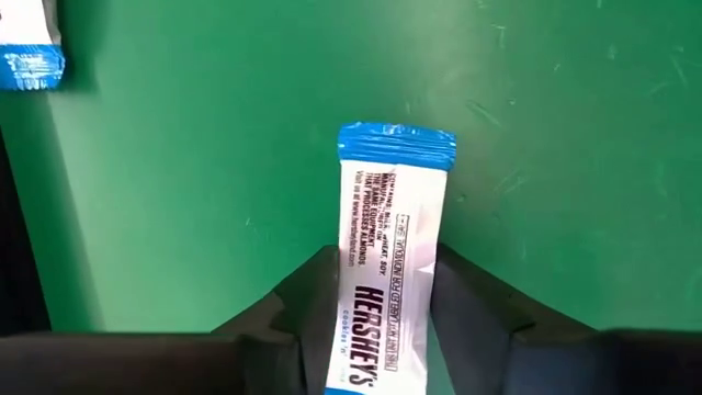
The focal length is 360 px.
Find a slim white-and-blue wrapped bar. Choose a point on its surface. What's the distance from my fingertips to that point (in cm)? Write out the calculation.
Where the fingertips would meet: at (386, 262), depth ≈ 11.0 cm
Slim white-and-blue wrapped bar: at (386, 286), depth ≈ 9.6 cm
Ahead = object depth − fingertip depth = 9.6 − 11.0 = -1.4 cm
Right of the fingertips ≈ -0.1 cm
Down from the fingertips ≈ 0.4 cm
Total distance = √(ahead² + right² + down²) = √((-1.4)² + (-0.1)² + 0.4²) = 1.5 cm
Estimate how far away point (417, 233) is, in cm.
9.4
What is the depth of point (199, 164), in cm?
10.4
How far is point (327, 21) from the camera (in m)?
0.095
